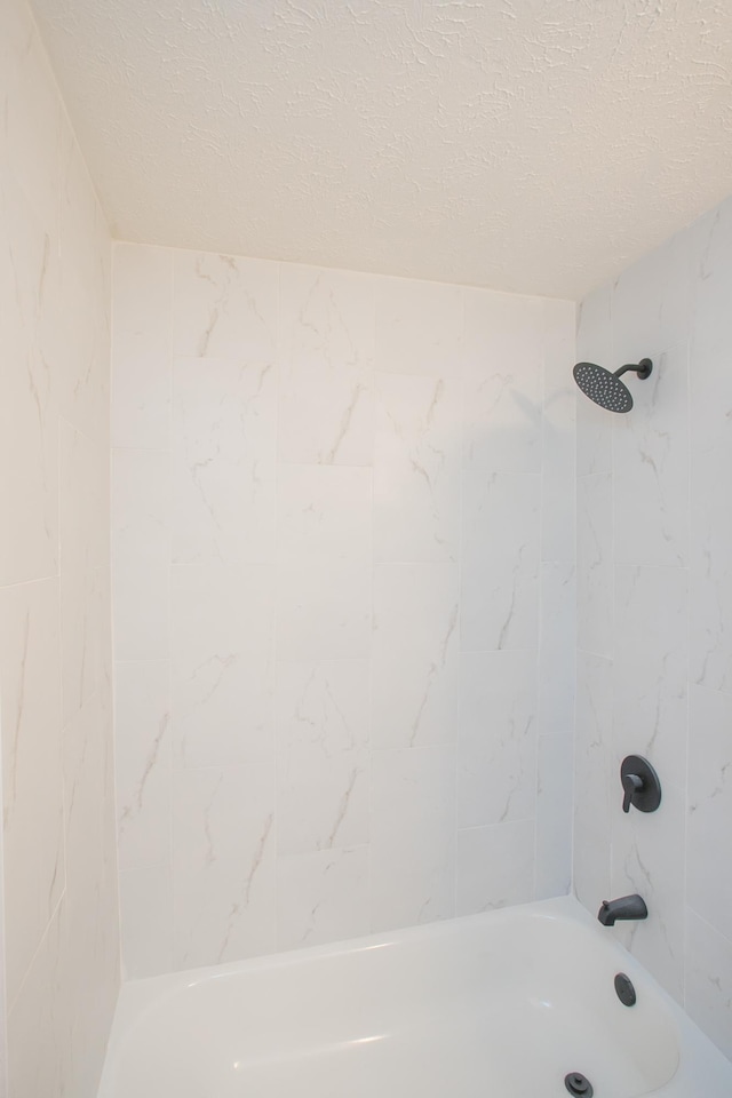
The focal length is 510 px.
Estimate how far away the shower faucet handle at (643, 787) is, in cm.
139.0
